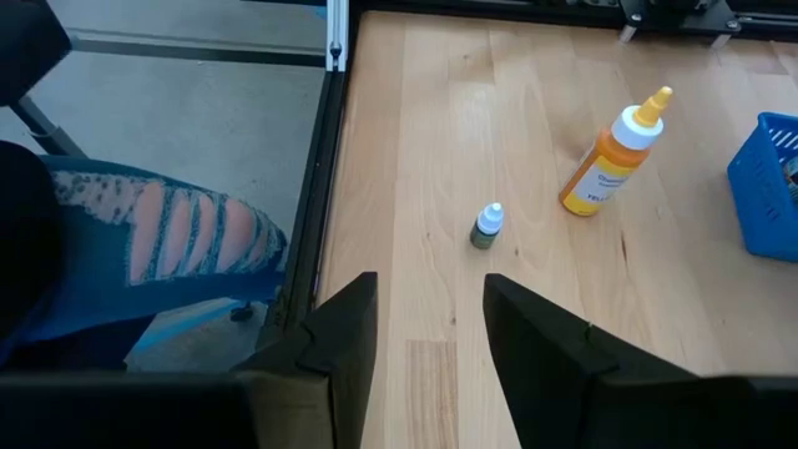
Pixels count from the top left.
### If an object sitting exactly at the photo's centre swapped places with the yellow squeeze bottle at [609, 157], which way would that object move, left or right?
right

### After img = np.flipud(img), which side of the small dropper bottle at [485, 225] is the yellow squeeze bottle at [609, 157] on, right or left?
right

